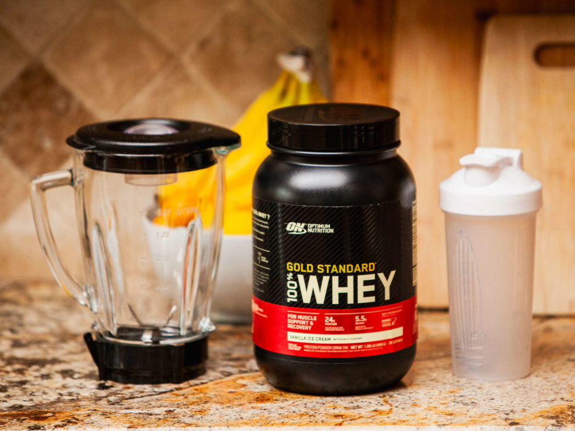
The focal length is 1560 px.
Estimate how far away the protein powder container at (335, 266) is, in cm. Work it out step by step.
Edge pixels: (335, 102), (335, 394)
Physical size ~ 25.3 cm
Size in pixels = 394 - 102 = 292 px
Distance from the camera = focal length * physical size / size in pixels = 1560 * 25.3 / 292 = 135.2 cm
